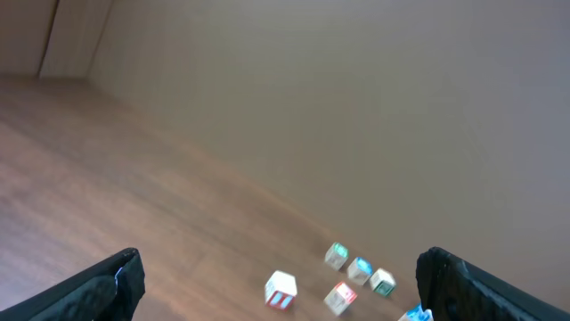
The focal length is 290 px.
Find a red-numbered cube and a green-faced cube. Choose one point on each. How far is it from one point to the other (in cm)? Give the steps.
Red-numbered cube: pixel (280, 285), depth: about 36.8 cm
Green-faced cube: pixel (337, 253), depth: about 52.2 cm
Difference in the image plane: about 10.0 cm
Depth difference = 52.2 - 36.8 = 15.4 cm
Distance = sqrt(difference in the image plane^2 + depth difference^2) = sqrt(10.0^2 + 15.4^2) = 18.4 cm
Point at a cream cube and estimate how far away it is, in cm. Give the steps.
Pixel: (359, 271)
Edge pixels: (351, 280), (368, 263)
Size in pixels = sqrt((368 - 351)^2 + (280 - 263)^2) = 24 px
Real size: about 4.5 cm
Depth = focal length * real size / size in pixels = 290 * 4.5 / 24 = 54.4 cm
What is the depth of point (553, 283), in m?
0.611
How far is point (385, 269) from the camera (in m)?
0.638
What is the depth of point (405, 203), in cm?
61.9
